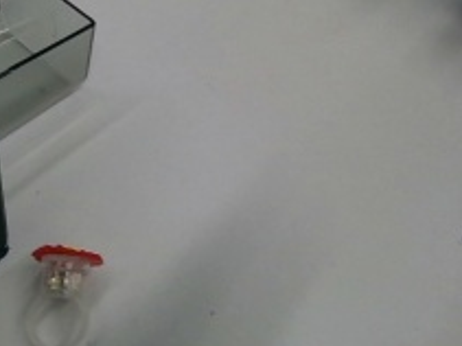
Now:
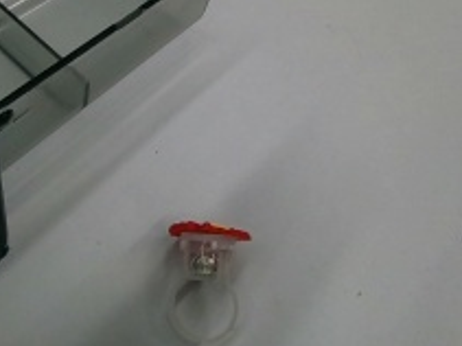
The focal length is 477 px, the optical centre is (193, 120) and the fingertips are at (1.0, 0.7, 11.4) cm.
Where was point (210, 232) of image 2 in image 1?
[65, 253]
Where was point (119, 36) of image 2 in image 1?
out of view
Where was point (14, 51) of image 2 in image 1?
out of view
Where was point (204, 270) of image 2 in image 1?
[55, 287]
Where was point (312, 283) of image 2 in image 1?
[167, 304]
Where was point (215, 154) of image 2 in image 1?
[91, 193]
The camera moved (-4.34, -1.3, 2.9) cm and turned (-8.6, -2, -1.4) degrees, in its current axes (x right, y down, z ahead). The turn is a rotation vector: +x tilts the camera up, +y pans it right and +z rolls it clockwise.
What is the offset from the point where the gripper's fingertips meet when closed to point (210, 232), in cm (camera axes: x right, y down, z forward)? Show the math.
Match in image 1: (65, 253)
Lens distortion: small
Corrected for the turn = (65, 253) rotated by (8.6, 2, 1.4) degrees = (84, 175)
Disparity in x = 84 - 210 = -126 px
Pixels from centre = 84 - 193 = -109 px
Depth = (focal length · move right - pixels from centre · move ahead) / disparity = (477 · (-4.34) - (-109) · 2.9) / (-126) = (-2070.18 - (-316.1)) / (-126) = -1754.08 / (-126) = 13.9 cm
Right of the camera = (x - centre x) · depth / focal length = (210 - 193) · 13.9 / 477 = 0.5 cm
Down from the camera = (y - centre y) · depth / focal length = (232 - 120) · 13.9 / 477 = 3.3 cm
Offset = (right, down, depth) - fingertips = (0.5, 3.3, 13.9) - (1.0, 0.7, 11.4) = (-0.5, 2.6, 2.5) cm
If I closed now, would that point be between the fingertips? no
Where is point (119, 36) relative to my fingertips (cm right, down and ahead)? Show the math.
Match in image 1: out of view, so can't triangulate
Depth by eye ≈ 13.6 cm
Right of the camera = (x - centre x) · depth / focal length = (119 - 193) · 13.6 / 477 = -2.1 cm
Down from the camera = (y - centre y) · depth / focal length = (36 - 120) · 13.6 / 477 = -2.4 cm
Offset = (right, down, depth) - fingertips = (-2.1, -2.4, 13.6) - (1.0, 0.7, 11.4) = (-3.1, -3.1, 2.2) cm
If I closed now, would that point be between the fingertips? no
